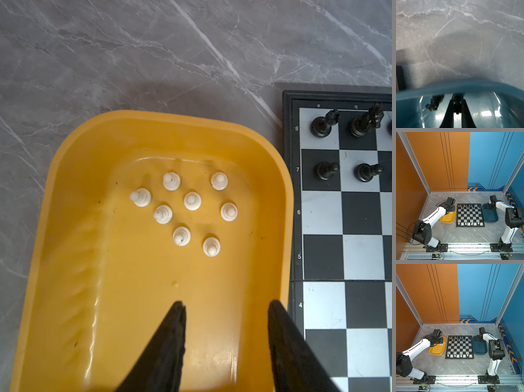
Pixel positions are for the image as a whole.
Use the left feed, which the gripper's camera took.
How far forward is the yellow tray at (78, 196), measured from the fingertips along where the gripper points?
91 millimetres
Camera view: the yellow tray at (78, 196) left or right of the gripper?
left
